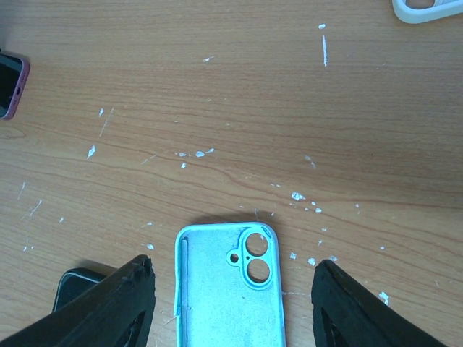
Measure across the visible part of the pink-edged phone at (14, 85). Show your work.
Physical size: about 6.3 cm
Endpoints: (14, 56), (14, 112)
Apparent size = 112 - 56 = 56 px
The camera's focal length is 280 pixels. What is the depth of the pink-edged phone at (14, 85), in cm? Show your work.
Distance = focal length * physical size / apparent size = 280 * 6.3 / 56 = 31.5 cm
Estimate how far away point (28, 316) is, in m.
0.26
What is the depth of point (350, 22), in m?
0.20
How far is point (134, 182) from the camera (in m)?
0.24
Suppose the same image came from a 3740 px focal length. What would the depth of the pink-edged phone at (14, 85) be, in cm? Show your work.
Distance = focal length * physical size / apparent size = 3740 * 6.3 / 56 = 420.8 cm
